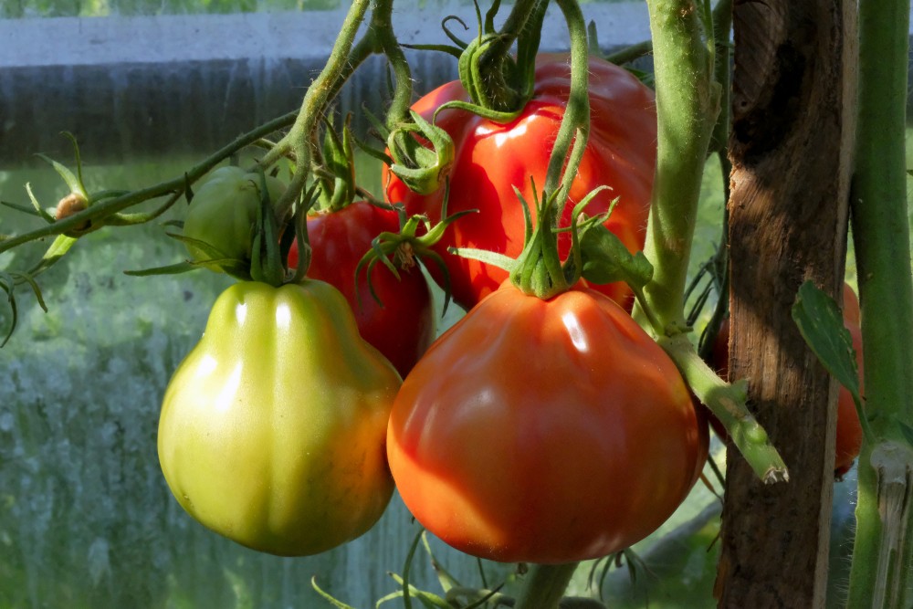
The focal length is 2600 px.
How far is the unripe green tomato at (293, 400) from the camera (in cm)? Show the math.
Edges: (284, 284), (284, 557)
Real span ≈ 7.2 cm
Apparent span = 557 − 284 = 273 px
Distance from the camera = focal length × real span ÷ apparent span = 2600 × 7.2 ÷ 273 = 68.6 cm
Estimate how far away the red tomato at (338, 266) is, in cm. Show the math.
Edges: (309, 214), (428, 347)
Real span ≈ 5.1 cm
Apparent span = √((428 − 309)² + (347 − 214)²) = 178 px
Distance from the camera = focal length × real span ÷ apparent span = 2600 × 5.1 ÷ 178 = 74.5 cm
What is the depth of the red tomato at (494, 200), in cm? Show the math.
Edges: (381, 176), (654, 176)
Real span ≈ 7.5 cm
Apparent span = 654 − 381 = 273 px
Distance from the camera = focal length × real span ÷ apparent span = 2600 × 7.5 ÷ 273 = 71.4 cm
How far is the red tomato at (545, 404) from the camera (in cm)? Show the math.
Edges: (386, 430), (707, 428)
Real span ≈ 8.2 cm
Apparent span = √((707 − 386)² + (430 − 428)²) = 321 px
Distance from the camera = focal length × real span ÷ apparent span = 2600 × 8.2 ÷ 321 = 66.4 cm
